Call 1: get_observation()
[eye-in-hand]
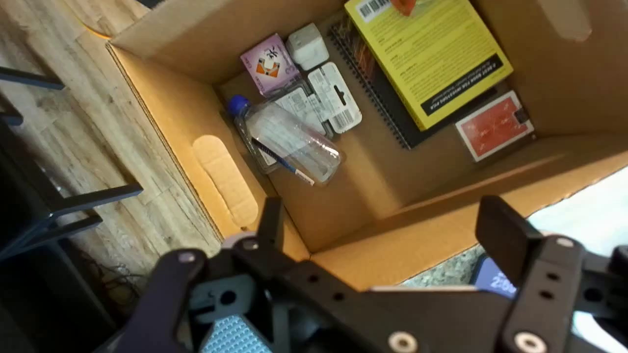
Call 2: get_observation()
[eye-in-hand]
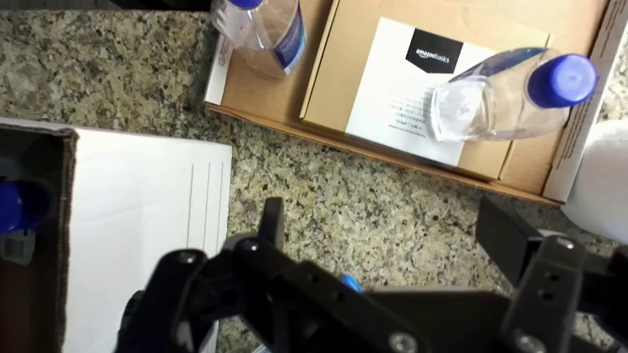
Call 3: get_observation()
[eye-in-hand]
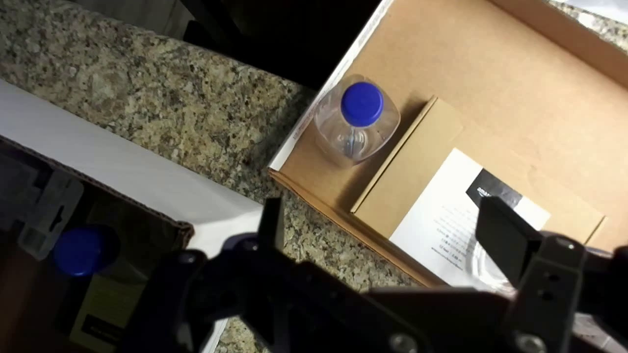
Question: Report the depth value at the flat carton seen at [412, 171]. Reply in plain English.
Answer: From the viewpoint of this photo, the flat carton seen at [412, 171] is 402 mm away.

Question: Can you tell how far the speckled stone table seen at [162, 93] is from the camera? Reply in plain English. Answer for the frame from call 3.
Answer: The camera sees the speckled stone table seen at [162, 93] at a depth of 445 mm.

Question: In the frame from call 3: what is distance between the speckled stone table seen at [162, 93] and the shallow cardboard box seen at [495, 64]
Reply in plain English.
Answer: In the real scene, the speckled stone table seen at [162, 93] and the shallow cardboard box seen at [495, 64] are separated by 406 mm, point to point.

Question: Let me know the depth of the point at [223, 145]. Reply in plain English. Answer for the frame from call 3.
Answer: The range from the camera to the point at [223, 145] is 440 mm.

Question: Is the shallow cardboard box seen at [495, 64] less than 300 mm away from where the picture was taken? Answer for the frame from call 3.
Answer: No.

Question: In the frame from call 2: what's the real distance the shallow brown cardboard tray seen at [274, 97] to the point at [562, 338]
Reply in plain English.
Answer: Taking depth into account, the shallow brown cardboard tray seen at [274, 97] and the point at [562, 338] are 382 mm apart.

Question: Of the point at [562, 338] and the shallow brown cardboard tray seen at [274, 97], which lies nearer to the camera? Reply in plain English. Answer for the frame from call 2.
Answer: Of the point at [562, 338] and the shallow brown cardboard tray seen at [274, 97], nearest the camera position is the point at [562, 338].

